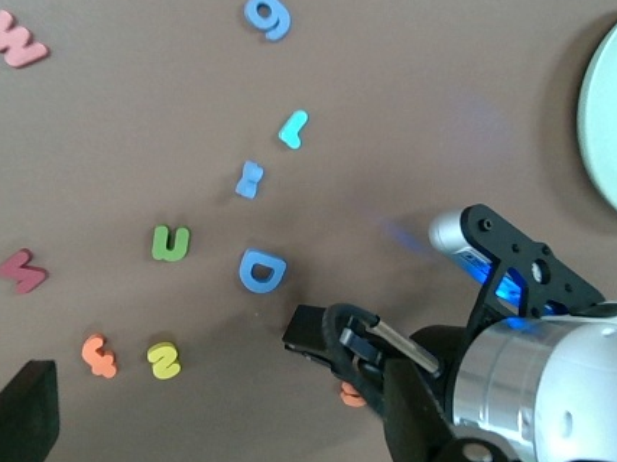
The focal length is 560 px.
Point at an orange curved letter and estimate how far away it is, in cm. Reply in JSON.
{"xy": [97, 354], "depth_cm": 38.6}
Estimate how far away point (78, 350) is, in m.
0.391
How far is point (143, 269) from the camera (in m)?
0.395
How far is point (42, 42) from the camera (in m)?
0.361
